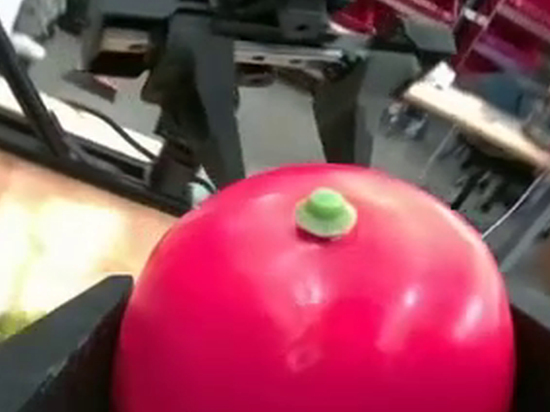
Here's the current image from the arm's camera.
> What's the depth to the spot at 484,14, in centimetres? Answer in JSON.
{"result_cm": 465.8}
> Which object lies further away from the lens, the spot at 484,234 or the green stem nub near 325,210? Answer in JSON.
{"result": "spot at 484,234"}
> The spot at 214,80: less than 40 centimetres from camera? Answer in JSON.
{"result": true}
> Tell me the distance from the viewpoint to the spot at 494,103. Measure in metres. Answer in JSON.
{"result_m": 3.416}
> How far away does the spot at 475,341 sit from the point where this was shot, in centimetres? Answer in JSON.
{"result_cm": 7.8}
